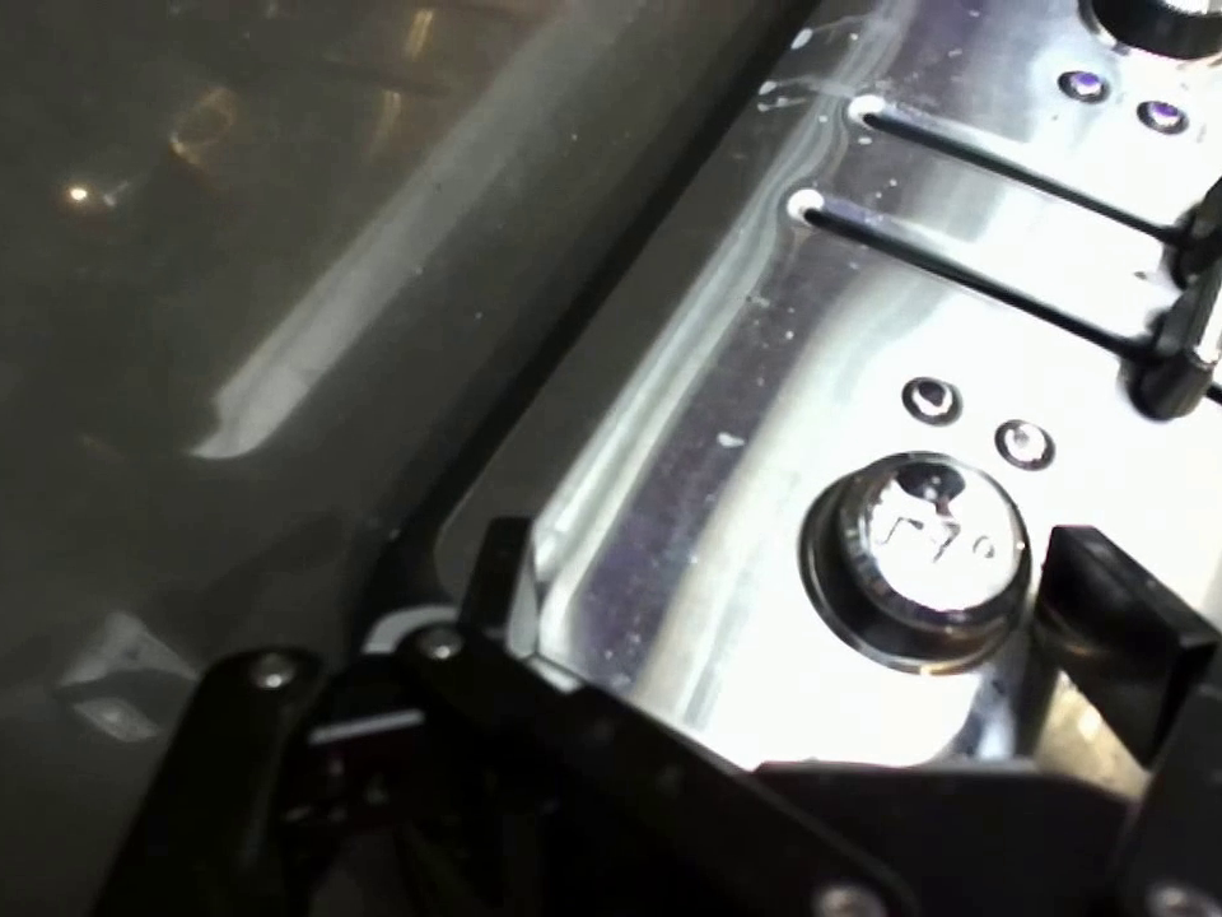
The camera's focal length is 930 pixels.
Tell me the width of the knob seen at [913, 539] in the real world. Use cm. Roughly 4.0 cm.
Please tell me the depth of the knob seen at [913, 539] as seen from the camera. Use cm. Roughly 16.7 cm from the viewpoint.
